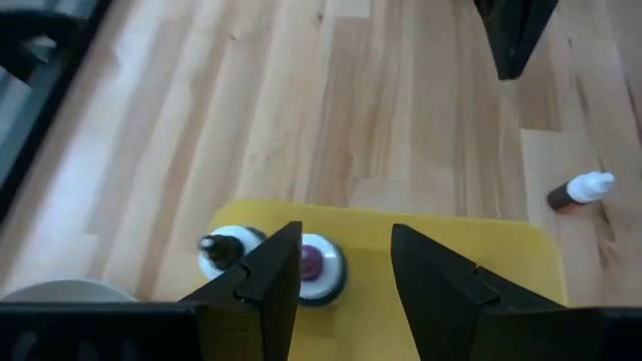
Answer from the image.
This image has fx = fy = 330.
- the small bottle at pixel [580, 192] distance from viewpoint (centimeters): 20.8
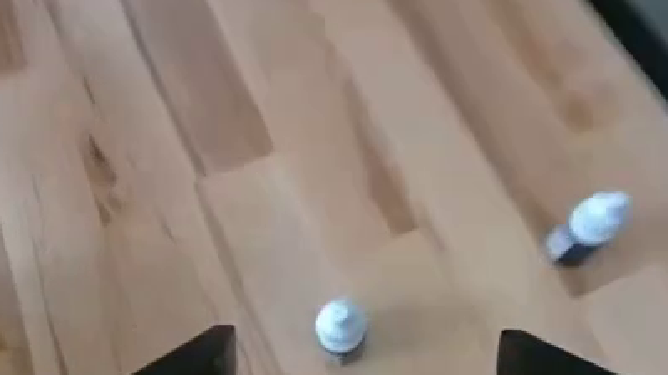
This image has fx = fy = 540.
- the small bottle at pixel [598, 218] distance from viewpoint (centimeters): 20.1
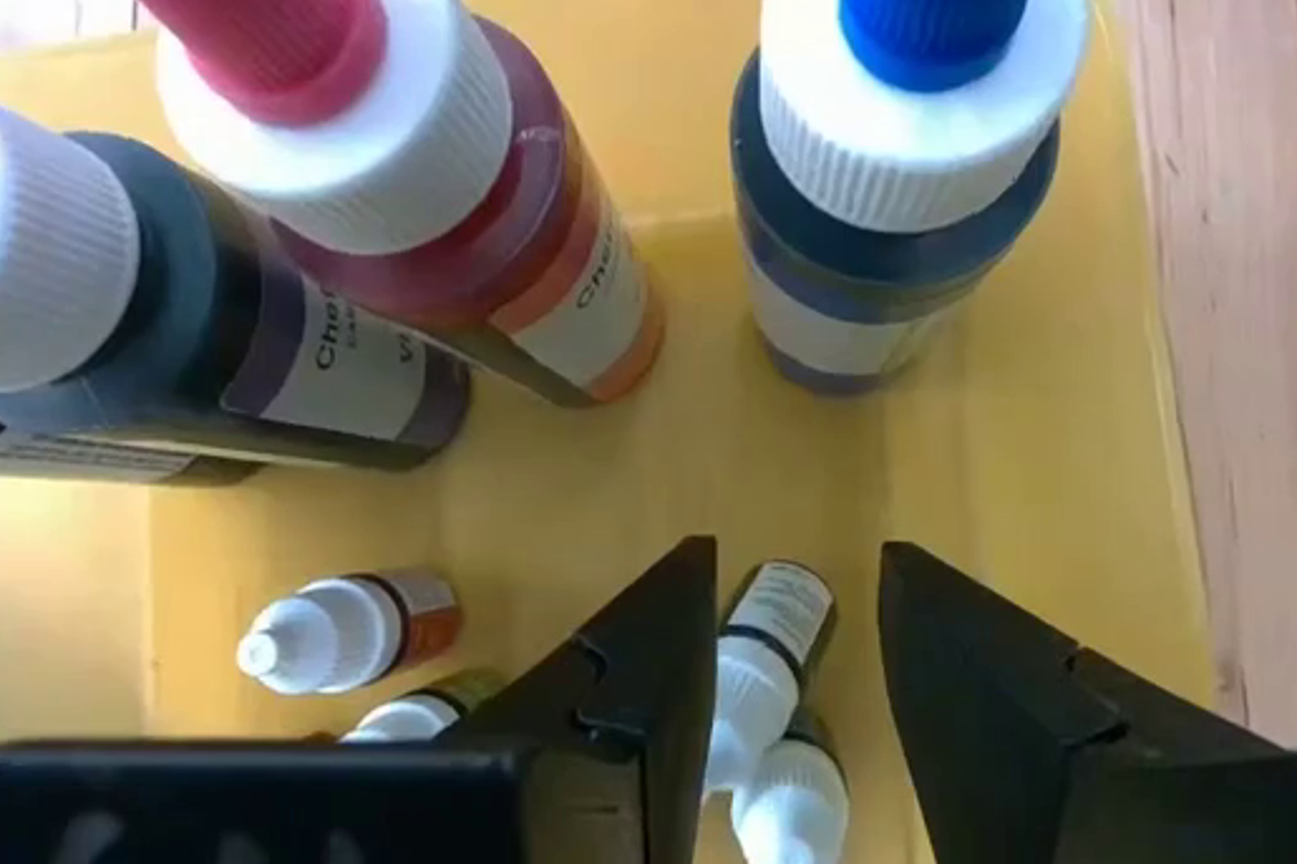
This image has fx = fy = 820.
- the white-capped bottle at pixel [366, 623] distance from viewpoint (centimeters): 12.5
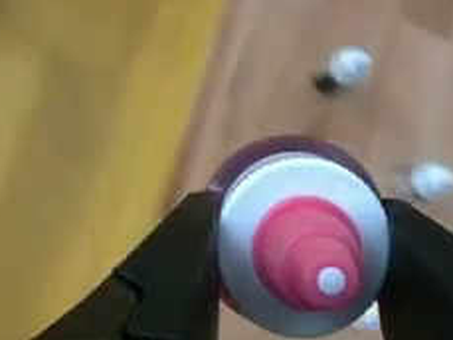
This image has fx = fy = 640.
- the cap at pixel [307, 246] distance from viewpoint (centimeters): 8.8
